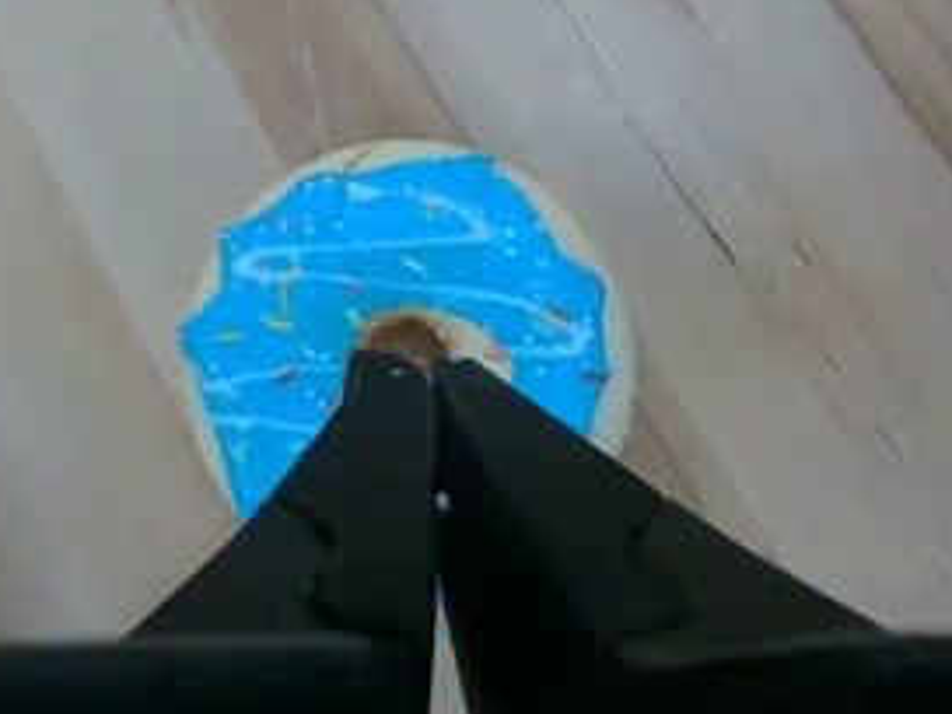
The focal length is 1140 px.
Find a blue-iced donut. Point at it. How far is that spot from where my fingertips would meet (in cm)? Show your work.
Where the fingertips would meet: pixel (430, 396), depth ≈ 10.9 cm
Blue-iced donut: pixel (411, 236), depth ≈ 20.3 cm
Ahead = object depth − fingertip depth = 20.3 − 10.9 = 9.4 cm
Right of the fingertips ≈ 0.6 cm
Down from the fingertips ≈ -1.3 cm
Distance = √(ahead² + right² + down²) = √(9.4² + 0.6² + (-1.3)²) = 9.5 cm
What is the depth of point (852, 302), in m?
0.219
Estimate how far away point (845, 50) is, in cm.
22.6
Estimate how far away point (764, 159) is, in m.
0.225
